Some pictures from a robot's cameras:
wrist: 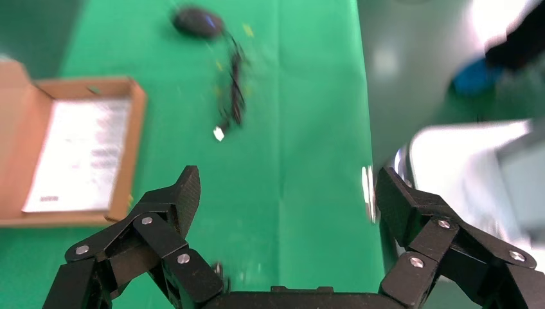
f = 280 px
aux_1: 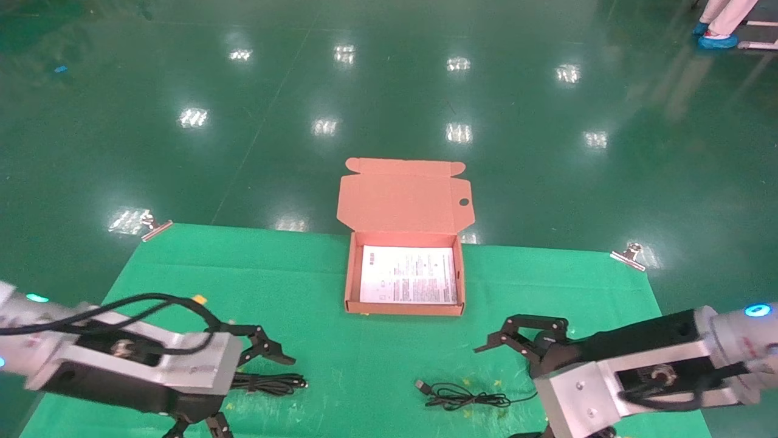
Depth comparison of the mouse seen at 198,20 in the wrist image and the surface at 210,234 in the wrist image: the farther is the mouse seen at 198,20 in the wrist image.
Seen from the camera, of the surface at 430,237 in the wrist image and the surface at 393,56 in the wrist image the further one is the surface at 393,56 in the wrist image.
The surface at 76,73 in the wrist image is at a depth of 50.9 cm.
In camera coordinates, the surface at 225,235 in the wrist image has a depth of 40.7 cm.
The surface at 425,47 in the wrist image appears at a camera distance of 50.4 cm.
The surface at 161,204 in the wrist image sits 11.8 cm from the camera.
